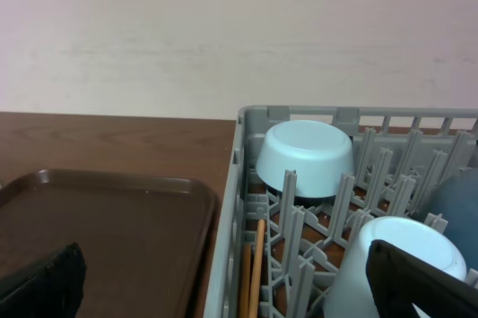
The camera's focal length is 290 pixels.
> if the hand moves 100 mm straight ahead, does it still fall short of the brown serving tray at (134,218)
Yes
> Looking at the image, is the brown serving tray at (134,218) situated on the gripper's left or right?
Left
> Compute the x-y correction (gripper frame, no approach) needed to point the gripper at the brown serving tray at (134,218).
107 mm left, 147 mm down
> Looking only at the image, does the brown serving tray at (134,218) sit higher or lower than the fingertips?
Higher
